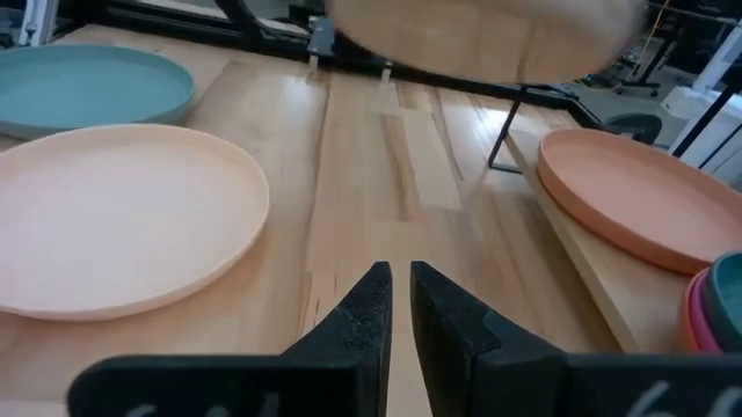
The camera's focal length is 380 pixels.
Laying a cloth over one half of the frame, left or right, which half leaves the part of the light blue plate @ x=73, y=86 uncovered?
Right.

Scanning this image right to left, as in Arabic, would you reach the light blue plate @ x=73, y=86 after or before the centre?
After.

